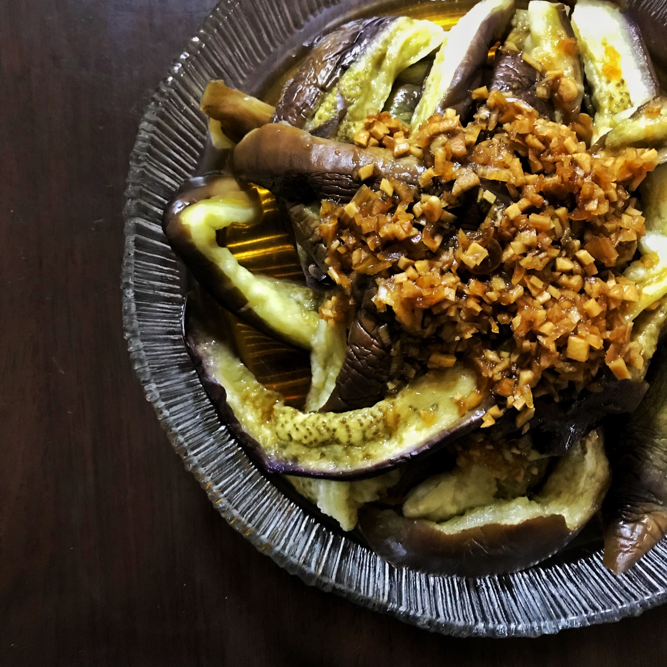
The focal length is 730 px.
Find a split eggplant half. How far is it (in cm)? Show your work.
Pixel: (330, 431)
Edge pixels: (210, 399), (477, 426)
Apparent size = sqrt((477 - 210)^2 + (426 - 399)^2) = 268 px
Physical size: about 10.3 cm
Depth = focal length * physical size / apparent size = 730 * 10.3 / 268 = 28.1 cm
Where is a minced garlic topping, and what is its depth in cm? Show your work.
Pixel: (501, 259)
Edge pixels: (360, 187), (627, 307)
Apparent size = sqrt((627 - 360)^2 + (307 - 187)^2) = 293 px
Physical size: about 10.6 cm
Depth = focal length * physical size / apparent size = 730 * 10.6 / 293 = 26.4 cm
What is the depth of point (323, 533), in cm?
32.7
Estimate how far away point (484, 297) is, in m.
0.261
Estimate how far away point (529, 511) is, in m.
0.298
